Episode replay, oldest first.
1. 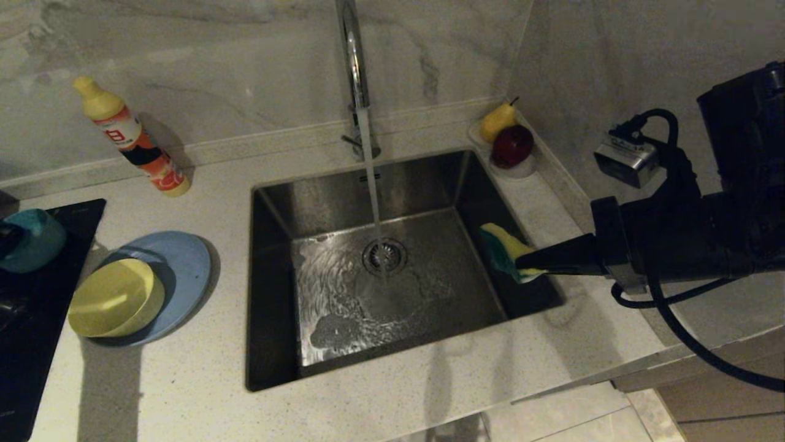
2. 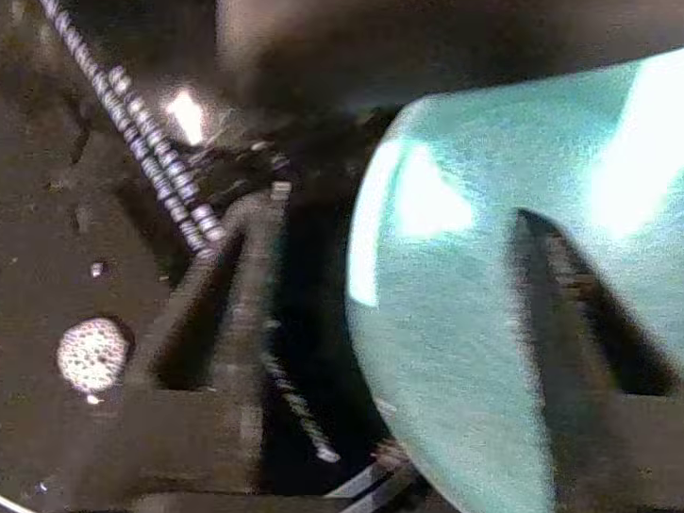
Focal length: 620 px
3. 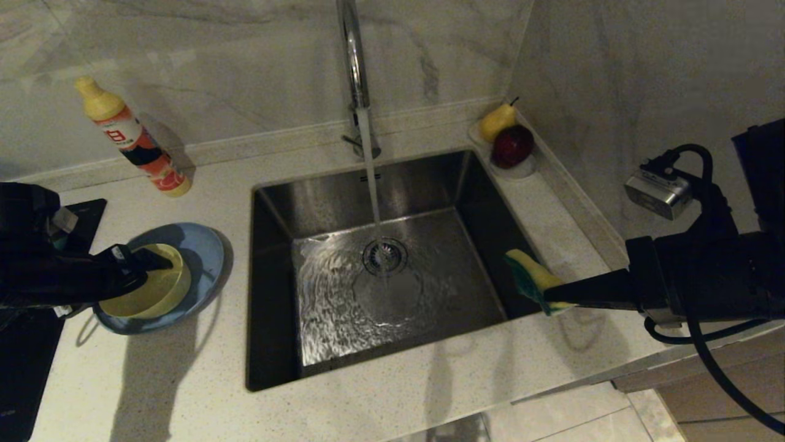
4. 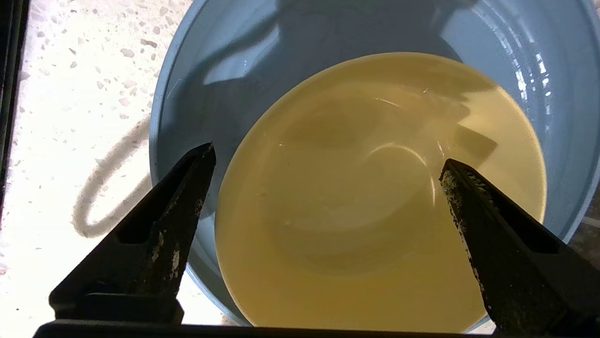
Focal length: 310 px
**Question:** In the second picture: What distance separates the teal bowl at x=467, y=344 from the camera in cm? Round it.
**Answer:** 16 centimetres

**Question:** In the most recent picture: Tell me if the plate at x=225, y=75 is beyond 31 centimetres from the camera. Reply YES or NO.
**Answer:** NO

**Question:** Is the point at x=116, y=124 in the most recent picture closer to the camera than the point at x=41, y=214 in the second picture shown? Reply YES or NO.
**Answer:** YES

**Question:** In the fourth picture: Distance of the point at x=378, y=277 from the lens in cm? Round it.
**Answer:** 14 centimetres

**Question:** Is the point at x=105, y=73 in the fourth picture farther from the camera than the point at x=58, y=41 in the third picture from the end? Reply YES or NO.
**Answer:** NO

